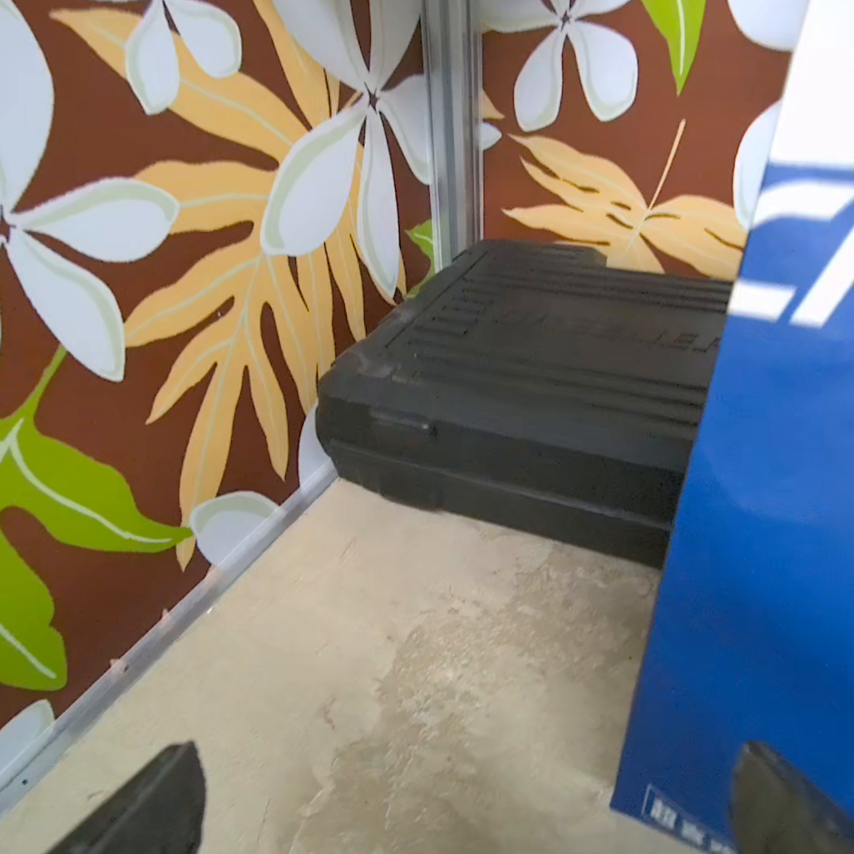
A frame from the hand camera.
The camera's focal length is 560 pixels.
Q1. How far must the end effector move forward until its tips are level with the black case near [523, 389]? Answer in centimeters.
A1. 22.6 cm ahead.

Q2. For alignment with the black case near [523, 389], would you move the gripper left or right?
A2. Going by the photo, right.

